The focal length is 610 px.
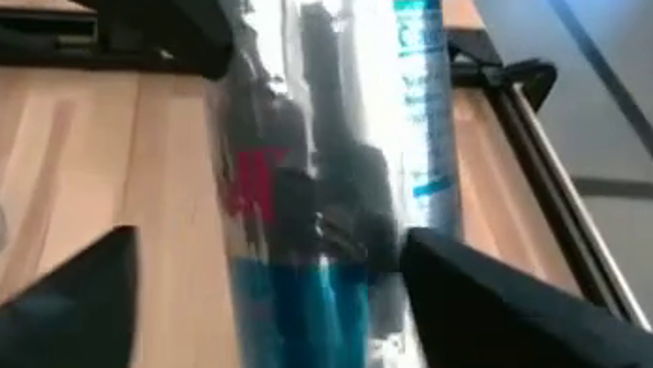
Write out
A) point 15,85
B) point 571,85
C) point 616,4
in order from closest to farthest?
1. point 15,85
2. point 571,85
3. point 616,4

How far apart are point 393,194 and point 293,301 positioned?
2.7 cm

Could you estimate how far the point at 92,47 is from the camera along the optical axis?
0.567 metres

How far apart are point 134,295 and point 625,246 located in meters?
1.792

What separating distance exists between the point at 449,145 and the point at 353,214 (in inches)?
0.93

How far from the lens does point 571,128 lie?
200.2 cm

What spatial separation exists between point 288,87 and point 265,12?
0.56 inches

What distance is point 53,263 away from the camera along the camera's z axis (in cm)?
42.1

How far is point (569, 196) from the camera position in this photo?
552 millimetres

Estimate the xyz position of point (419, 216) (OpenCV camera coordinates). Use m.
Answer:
(0.016, 0.006, 0.114)

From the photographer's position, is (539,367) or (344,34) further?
(344,34)

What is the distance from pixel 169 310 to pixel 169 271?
0.106 feet

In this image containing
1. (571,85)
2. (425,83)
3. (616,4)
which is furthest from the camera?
(616,4)

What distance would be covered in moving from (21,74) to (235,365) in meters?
0.354

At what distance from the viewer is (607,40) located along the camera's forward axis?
2.401 metres

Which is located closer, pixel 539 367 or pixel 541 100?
pixel 539 367

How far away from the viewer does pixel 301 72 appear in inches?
4.30

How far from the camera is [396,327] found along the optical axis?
0.115 metres

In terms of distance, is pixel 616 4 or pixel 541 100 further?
pixel 616 4

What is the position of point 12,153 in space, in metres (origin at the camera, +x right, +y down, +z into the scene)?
(-0.264, -0.025, 0.480)

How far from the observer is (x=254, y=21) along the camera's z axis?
109mm

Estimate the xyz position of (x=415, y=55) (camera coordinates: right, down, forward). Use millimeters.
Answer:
(16, -23, 113)

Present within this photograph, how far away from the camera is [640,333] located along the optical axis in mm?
75
